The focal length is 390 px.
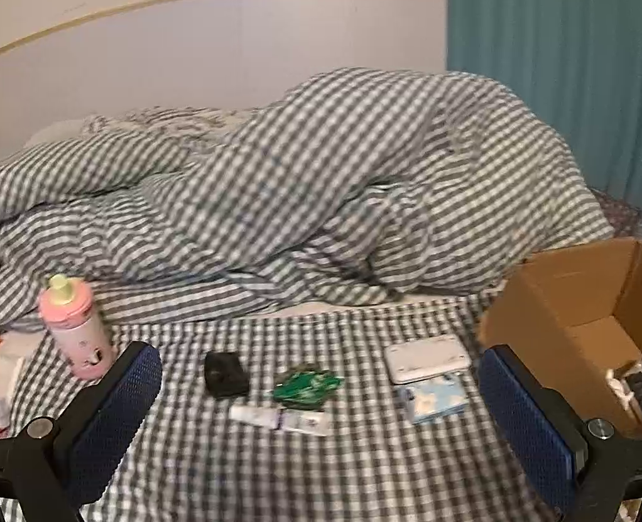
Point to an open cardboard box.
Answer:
(573, 303)

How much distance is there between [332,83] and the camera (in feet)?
1.705

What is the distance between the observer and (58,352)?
0.519 m

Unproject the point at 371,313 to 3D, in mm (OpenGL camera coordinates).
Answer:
(77, -80, -586)

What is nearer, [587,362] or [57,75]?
[587,362]

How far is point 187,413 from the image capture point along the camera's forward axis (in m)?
0.443

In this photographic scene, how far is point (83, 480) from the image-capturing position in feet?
0.208

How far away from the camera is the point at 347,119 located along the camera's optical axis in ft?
1.638

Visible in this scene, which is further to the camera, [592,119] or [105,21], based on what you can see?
[592,119]

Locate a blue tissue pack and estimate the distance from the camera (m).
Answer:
[433, 400], 0.424 m

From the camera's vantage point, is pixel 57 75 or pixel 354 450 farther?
pixel 57 75

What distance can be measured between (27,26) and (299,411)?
161.9 centimetres

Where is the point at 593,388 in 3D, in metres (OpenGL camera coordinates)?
(0.241, -0.118, -0.269)

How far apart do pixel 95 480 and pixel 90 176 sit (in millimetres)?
624

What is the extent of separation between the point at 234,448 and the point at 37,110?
1490 millimetres

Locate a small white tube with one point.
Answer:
[281,419]

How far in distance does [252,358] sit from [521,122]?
1.944 ft

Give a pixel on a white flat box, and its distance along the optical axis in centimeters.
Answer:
(426, 357), 48.3 centimeters

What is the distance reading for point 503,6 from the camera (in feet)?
3.784

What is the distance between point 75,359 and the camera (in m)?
0.468

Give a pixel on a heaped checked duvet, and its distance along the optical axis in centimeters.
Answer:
(271,183), 51.2 centimeters

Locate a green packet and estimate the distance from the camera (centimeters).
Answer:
(306,384), 44.1 centimeters

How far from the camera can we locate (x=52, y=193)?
52.1 cm
